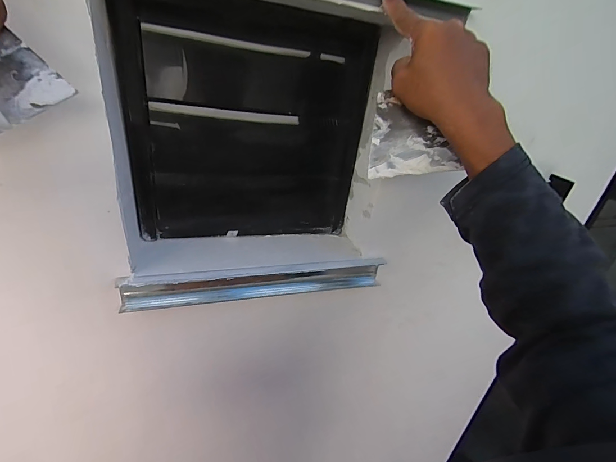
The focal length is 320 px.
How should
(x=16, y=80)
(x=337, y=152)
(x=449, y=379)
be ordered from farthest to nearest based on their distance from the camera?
(x=449, y=379)
(x=337, y=152)
(x=16, y=80)

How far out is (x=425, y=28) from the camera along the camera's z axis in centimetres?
29.3

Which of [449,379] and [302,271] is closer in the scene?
[302,271]

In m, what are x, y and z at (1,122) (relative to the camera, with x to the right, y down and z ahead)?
(-0.238, -0.084, 0.248)

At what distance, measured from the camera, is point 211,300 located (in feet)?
1.536

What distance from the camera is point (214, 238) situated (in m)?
0.525

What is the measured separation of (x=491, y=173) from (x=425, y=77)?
0.109 meters

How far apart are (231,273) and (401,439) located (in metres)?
0.552

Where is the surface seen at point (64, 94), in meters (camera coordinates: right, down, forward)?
(-0.206, -0.115, 0.269)

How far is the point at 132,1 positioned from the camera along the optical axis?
353 mm

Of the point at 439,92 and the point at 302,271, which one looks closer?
the point at 439,92

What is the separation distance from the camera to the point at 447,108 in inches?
11.43

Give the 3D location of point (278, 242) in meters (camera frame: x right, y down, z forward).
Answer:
(-0.051, 0.020, 0.556)

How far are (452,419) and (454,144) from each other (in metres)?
0.585

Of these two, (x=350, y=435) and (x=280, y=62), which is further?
(x=350, y=435)

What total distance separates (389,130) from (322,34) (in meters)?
0.280

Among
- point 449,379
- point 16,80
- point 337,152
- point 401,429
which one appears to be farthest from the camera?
point 401,429

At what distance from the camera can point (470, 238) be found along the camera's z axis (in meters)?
0.336

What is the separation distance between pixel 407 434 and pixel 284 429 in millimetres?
285

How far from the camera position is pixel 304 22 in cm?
52.2

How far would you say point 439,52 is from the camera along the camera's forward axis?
0.286 meters

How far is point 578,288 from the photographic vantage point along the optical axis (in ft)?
0.946
